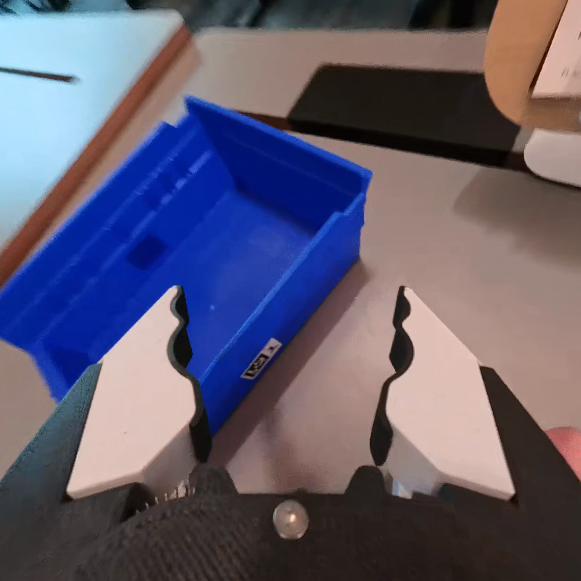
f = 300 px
Query: Next: pixel 442,445 or pixel 138,74, which is closer to the camera?
(A) pixel 138,74 (B) pixel 442,445
Result: (B) pixel 442,445
Query: Next: pixel 451,104 or pixel 481,14, which is closer to the camera?
(A) pixel 481,14 (B) pixel 451,104
Result: (B) pixel 451,104
Query: Next: pixel 130,305 or pixel 404,324, which is closer to the camera?
(A) pixel 130,305 (B) pixel 404,324
Result: (B) pixel 404,324
Query: Distance of pixel 362,432 from the lens?
(A) 0.229 m (B) 0.163 m
Result: (A) 0.229 m
Query: what's the real distance pixel 404,324 to pixel 451,104
(A) 0.601 m (B) 0.335 m
Result: (B) 0.335 m
